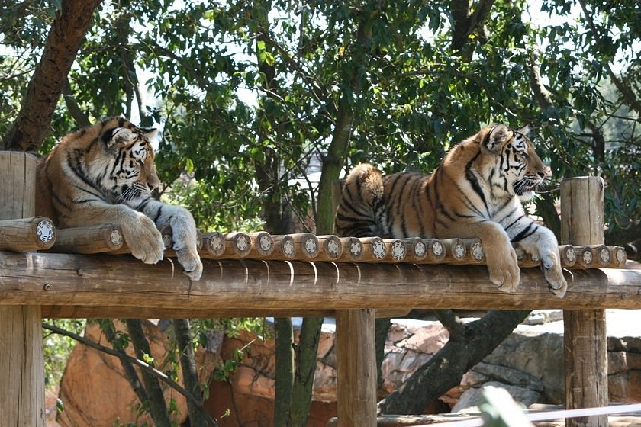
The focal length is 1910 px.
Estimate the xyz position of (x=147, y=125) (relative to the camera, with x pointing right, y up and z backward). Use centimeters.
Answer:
(-141, 72, -1562)

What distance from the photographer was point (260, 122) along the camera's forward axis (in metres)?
13.9

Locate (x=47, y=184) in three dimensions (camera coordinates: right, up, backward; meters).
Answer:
(-1.36, 0.15, -9.49)

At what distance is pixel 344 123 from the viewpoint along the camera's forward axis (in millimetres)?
14136

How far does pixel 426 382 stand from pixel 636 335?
158 inches

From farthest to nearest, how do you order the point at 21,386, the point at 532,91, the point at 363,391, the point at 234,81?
the point at 532,91 > the point at 234,81 > the point at 363,391 > the point at 21,386

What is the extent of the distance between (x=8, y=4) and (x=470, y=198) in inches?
148

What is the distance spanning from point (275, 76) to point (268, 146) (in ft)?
4.25

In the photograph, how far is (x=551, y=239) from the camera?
10487 mm

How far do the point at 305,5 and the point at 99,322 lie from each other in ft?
18.4

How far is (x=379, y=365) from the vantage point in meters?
16.7

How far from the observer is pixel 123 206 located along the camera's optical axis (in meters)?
8.38

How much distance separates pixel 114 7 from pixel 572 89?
3817 millimetres

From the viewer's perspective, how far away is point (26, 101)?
36.7ft

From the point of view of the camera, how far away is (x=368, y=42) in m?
13.7

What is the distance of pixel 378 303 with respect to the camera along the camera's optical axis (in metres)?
10.1

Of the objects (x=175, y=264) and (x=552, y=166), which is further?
(x=552, y=166)

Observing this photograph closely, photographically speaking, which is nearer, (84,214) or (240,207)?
(84,214)

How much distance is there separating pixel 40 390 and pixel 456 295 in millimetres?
2949

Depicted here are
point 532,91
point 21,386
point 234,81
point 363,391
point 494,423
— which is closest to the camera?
point 494,423

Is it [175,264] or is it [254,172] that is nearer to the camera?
[175,264]

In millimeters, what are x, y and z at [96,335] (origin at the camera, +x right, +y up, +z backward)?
(-2656, -1443, -22630)

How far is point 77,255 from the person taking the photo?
316 inches
